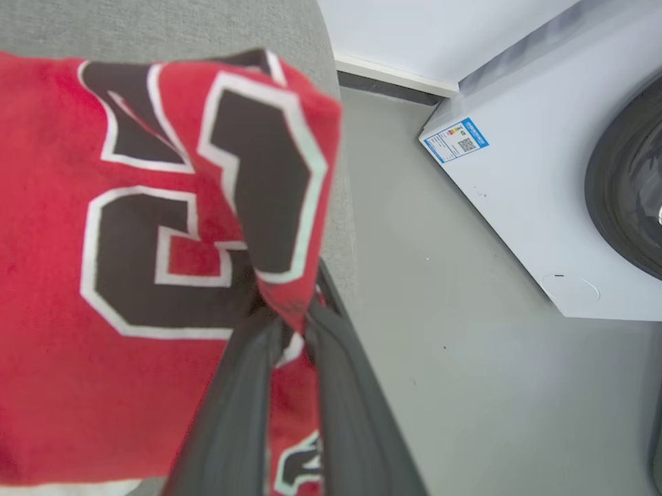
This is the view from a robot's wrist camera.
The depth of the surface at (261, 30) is 191 mm.
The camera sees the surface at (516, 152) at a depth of 655 mm.
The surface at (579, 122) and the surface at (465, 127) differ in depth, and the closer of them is the surface at (579, 122).
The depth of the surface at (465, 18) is 532 mm.
